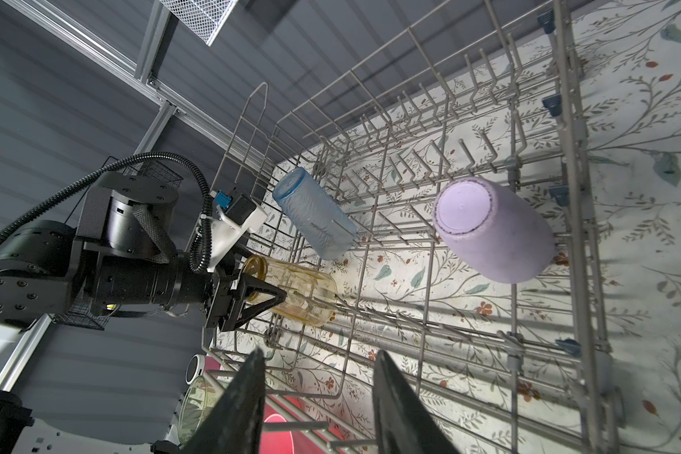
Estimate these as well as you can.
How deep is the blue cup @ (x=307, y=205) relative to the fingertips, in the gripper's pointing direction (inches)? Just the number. 11.8
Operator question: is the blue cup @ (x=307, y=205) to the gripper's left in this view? yes
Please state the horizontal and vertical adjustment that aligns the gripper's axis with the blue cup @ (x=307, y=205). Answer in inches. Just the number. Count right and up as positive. -0.5, -3.2
